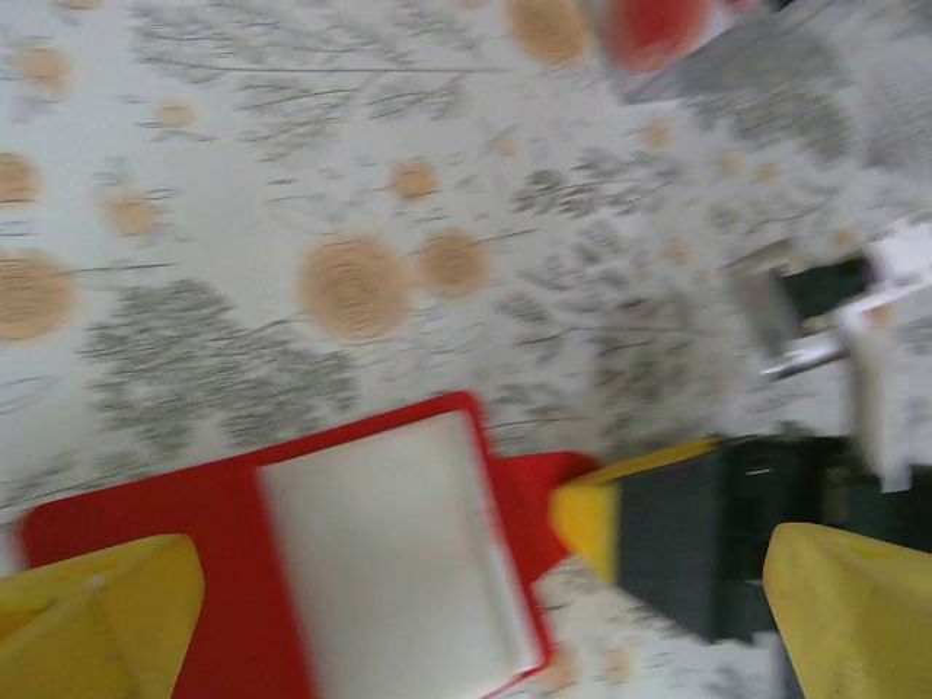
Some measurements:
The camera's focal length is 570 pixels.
Is the holder at (x=220, y=554) beyond where the jaws end up after a 90 millimeters advance along their pointing direction? Format: JSON
Answer: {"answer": false}
How far laterally do the gripper fingers have to travel to be aligned with the holder at (x=220, y=554)? Measure in millimeters. Format: JSON Use signs: + is left.
Answer: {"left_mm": 82}
